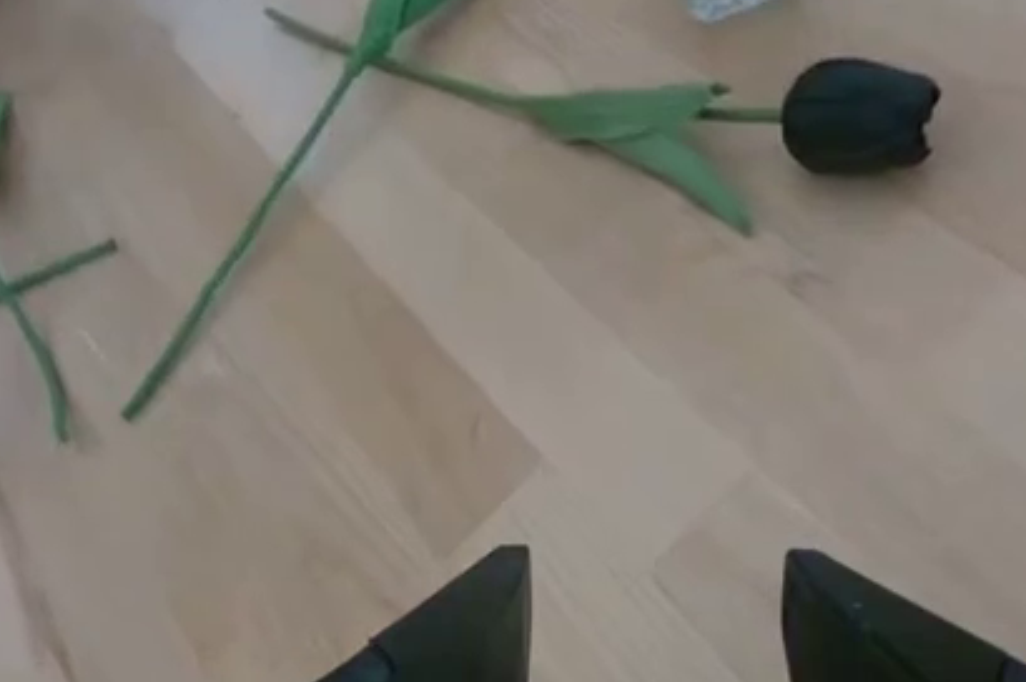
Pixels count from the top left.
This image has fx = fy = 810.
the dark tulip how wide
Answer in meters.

0.042

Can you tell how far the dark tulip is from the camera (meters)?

0.242

